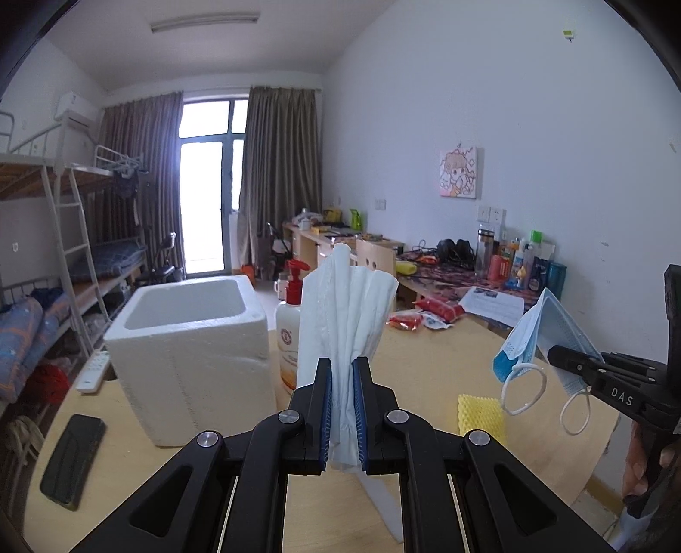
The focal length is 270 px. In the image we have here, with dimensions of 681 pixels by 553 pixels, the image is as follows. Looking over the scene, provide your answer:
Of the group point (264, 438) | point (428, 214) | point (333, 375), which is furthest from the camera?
point (428, 214)

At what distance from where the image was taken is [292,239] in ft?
9.952

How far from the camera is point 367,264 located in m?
1.206

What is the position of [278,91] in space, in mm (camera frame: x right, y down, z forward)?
(-879, -2690, 3064)

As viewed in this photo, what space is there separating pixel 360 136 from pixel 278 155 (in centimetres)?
138.6

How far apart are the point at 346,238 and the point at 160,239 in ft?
8.816

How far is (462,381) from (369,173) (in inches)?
89.24

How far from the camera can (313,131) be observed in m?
3.404

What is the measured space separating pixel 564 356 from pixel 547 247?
103.5cm

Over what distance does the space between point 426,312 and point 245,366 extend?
524 millimetres

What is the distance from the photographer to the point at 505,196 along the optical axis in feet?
3.587

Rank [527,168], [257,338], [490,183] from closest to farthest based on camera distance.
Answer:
[257,338] < [527,168] < [490,183]

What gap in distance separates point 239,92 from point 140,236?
2.394 metres

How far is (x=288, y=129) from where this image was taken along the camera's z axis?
3276 mm

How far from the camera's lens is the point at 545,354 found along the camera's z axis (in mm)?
184

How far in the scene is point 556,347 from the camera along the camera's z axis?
171 mm

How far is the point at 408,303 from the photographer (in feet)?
3.564

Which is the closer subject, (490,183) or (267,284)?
(490,183)

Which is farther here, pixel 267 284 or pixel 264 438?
pixel 267 284

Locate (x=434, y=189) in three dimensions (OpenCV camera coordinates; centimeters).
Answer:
(60.0, -57.2, 157.8)

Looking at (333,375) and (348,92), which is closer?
(333,375)

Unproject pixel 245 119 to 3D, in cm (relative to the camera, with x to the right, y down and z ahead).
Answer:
(-135.3, -227.7, 314.9)

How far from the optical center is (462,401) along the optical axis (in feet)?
1.063
